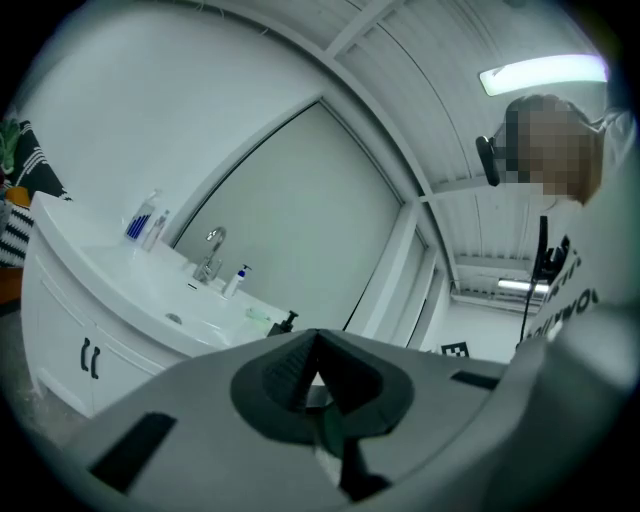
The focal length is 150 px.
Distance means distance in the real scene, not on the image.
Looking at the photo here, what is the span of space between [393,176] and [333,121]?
910mm

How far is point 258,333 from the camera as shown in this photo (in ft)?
1.665

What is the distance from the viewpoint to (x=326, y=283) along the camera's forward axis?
1243 mm

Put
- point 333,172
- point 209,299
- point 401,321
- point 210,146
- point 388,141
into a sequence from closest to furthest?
point 209,299
point 210,146
point 333,172
point 388,141
point 401,321

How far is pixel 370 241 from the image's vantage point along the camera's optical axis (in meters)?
1.503

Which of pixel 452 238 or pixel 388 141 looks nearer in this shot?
pixel 388 141

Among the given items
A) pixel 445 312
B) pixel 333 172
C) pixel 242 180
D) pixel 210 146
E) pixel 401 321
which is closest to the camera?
pixel 210 146

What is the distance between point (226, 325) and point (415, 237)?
248.6 cm

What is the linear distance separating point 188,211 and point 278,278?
0.688 m

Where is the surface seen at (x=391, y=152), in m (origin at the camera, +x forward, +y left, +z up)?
(1.381, -0.810, 1.154)

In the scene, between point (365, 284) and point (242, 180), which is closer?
point (242, 180)

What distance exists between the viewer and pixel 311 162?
108.5cm

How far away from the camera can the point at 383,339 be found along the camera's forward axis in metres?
1.793

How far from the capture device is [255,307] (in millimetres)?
696

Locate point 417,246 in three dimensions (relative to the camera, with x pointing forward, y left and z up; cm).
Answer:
(212.1, -155.9, 15.5)

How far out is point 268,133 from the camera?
876 millimetres

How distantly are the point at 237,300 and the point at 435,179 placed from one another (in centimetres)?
239.5

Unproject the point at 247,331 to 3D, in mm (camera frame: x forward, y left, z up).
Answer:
(480, 255, -271)

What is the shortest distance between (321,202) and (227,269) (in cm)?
83.4

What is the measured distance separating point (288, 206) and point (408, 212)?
1497 millimetres

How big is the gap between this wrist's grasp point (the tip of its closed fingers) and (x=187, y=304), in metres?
0.520

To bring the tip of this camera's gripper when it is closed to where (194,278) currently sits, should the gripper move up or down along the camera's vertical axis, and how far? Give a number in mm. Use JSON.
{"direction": "down", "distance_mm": 43}

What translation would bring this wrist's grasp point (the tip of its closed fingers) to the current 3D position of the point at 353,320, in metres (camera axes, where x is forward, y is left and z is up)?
(1.293, -0.339, -0.583)

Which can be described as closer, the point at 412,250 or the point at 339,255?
the point at 339,255

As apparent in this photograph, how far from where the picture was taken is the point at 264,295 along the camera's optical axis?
3.196 feet

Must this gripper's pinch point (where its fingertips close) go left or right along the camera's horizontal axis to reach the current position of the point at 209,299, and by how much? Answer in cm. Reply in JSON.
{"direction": "left", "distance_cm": 43.6}

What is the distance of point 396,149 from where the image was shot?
143.9 centimetres
